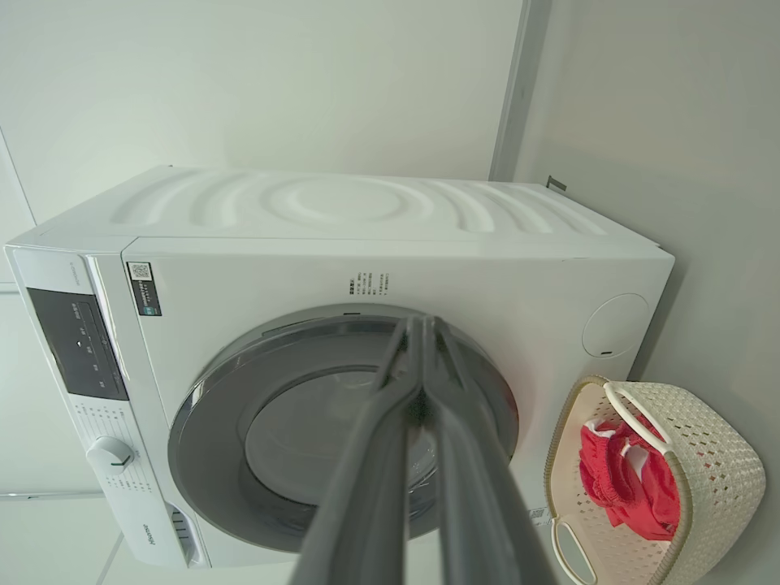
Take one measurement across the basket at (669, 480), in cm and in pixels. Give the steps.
Real span: about 27.4 cm
Edge pixels: (545, 480), (764, 480)
Span in the image = 764 - 545 = 219 px
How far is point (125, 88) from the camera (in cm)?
78.4
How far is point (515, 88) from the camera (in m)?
0.864
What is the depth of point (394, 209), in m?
0.614
